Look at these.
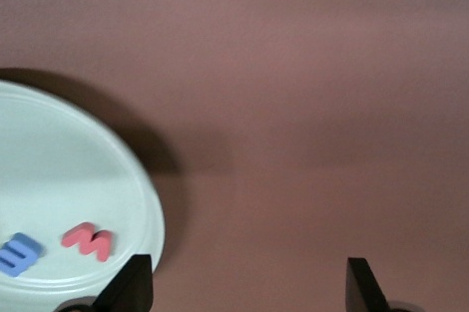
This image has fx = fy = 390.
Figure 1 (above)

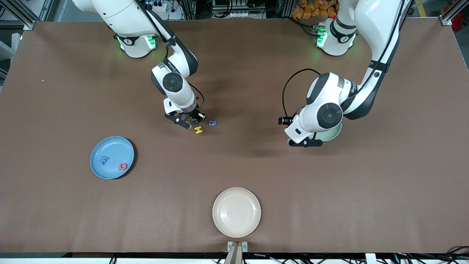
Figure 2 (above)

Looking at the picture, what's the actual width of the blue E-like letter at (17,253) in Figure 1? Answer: roughly 0.025 m
